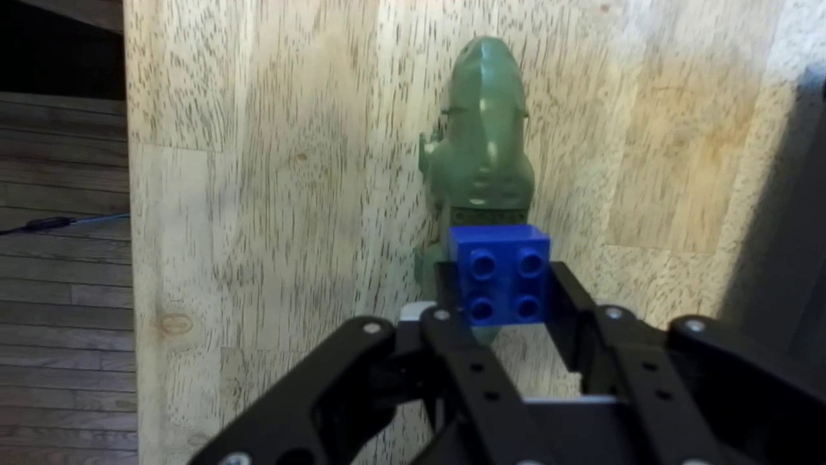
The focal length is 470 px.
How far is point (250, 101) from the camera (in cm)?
21.5
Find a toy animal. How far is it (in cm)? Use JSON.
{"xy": [483, 162], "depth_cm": 17.7}
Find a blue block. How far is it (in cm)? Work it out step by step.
Location: (501, 274)
Edges: (499, 225), (502, 325)
Size in pixels = sqrt((502 - 499)^2 + (325 - 225)^2) = 100 px
Actual size ≈ 3.5 cm
Depth = focal length * actual size / size in pixels = 470 * 3.5 / 100 = 16.4 cm
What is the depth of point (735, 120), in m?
0.243
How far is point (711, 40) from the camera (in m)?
0.232
